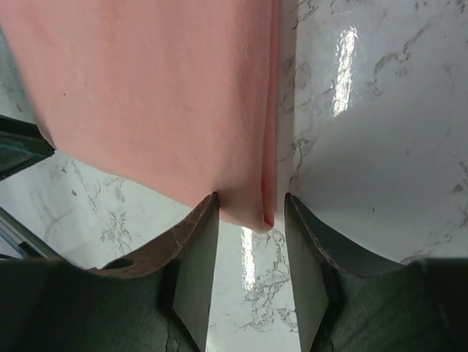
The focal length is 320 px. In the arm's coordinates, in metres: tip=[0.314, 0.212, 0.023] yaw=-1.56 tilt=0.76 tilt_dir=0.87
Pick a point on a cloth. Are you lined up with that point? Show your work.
Cloth: at (147, 64)
Spot straight below the gripper: (251, 203)
Error right in the picture ≈ -0.060 m
Error up in the picture ≈ 0.060 m
Picture right, in the arm's axes = (cos(yaw), sin(yaw)) = (cos(-1.56), sin(-1.56)) = (0.011, -1.000)
Picture up, in the arm's axes = (-sin(yaw), cos(yaw)) = (1.000, 0.011)
Move = error right × picture right + error up × picture up = -0.060 × (0.011, -1.000) + 0.060 × (1.000, 0.011) = (0.059, 0.061) m
Target = tip + move = (0.314, 0.212) + (0.059, 0.061) = (0.373, 0.273) m
Length of the move = √(0.059² + 0.061²) = 0.085 m
Lined up (within 0.02 m)? 0.085 ≥ 0.02, so no
